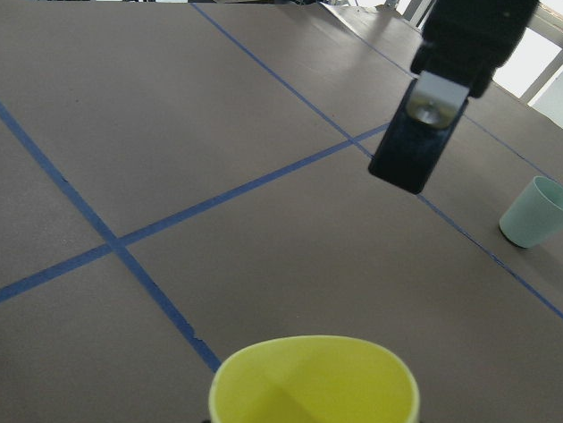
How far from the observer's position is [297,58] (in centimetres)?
74.7

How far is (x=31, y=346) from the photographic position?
26.8cm

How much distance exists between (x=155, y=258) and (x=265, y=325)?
10.9cm

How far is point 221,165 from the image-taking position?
1.524 feet

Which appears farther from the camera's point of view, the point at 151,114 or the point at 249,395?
the point at 151,114

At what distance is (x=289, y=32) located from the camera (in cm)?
81.7

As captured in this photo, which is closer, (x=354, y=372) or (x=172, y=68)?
(x=354, y=372)

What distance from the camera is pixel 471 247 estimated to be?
548mm

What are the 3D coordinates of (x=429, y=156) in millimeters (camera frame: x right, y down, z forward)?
(75, -28, 210)

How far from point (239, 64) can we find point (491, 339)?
1.671 ft

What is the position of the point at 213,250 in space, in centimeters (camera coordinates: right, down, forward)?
(-6.2, 3.6, 37.8)

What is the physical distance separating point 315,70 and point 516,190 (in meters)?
0.413

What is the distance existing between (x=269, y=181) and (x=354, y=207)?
0.366 ft

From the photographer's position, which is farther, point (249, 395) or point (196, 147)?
point (196, 147)

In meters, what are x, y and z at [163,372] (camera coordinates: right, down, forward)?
(-0.083, 0.112, 0.289)

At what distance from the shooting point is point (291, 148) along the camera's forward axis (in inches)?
21.47

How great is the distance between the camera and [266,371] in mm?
180

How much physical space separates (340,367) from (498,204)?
58.1 cm

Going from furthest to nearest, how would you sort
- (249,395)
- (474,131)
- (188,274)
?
(474,131) > (188,274) > (249,395)

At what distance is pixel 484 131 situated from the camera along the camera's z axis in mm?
866

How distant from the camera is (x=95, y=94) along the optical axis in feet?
1.525

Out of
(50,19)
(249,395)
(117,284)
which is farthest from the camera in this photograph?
(50,19)

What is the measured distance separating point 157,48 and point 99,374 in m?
0.462
